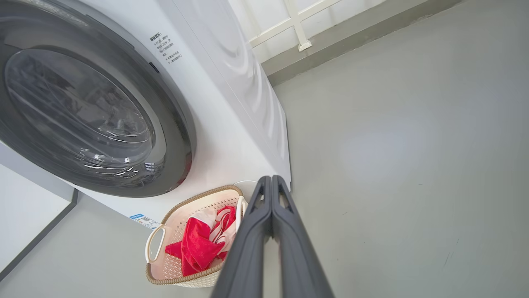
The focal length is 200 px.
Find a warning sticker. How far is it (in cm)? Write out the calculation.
Pixel: (138, 217)
Endpoints: (134, 215), (156, 227)
Size in the image = √((156 - 134)² + (227 - 215)²) = 25 px
Real size ≈ 9.9 cm
Distance from the camera = focal length · real size / size in the image = 200 · 9.9 / 25 = 79.2 cm
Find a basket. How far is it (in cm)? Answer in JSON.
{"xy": [164, 267], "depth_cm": 57.6}
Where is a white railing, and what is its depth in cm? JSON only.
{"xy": [298, 15], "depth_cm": 110.6}
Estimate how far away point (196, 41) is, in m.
0.371
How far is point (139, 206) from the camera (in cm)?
71.0
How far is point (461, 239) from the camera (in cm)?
38.6
